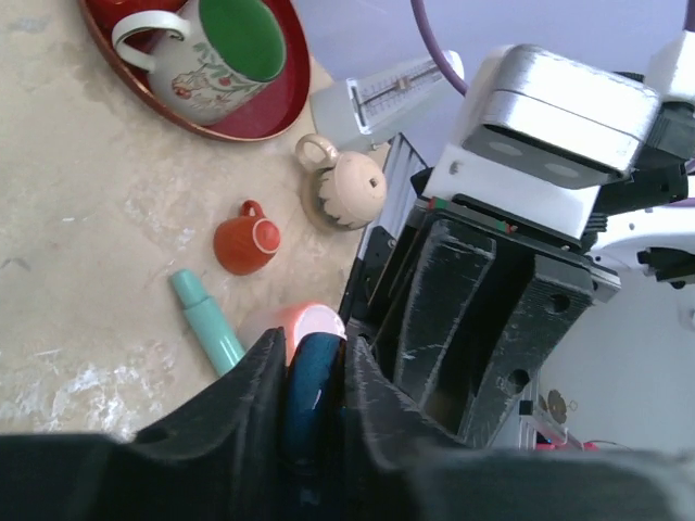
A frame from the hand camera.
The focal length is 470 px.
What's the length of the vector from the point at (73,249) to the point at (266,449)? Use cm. 38.4
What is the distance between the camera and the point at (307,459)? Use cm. 10.4
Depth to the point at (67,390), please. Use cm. 37.3
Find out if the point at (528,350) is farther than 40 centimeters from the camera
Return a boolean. False
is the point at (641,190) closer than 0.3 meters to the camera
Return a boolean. True
